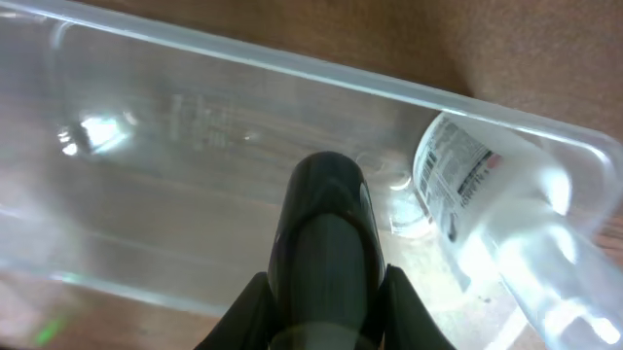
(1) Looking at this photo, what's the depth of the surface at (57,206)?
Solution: 10.7 in
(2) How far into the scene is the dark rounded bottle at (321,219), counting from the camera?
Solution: 3.6 in
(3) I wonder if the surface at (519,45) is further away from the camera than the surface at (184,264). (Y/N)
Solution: N
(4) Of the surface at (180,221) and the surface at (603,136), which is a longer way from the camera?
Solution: the surface at (180,221)
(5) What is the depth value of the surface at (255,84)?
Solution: 8.3 in
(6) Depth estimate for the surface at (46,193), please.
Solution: 10.5 in
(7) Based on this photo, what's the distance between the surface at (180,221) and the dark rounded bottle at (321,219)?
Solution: 8.2 in
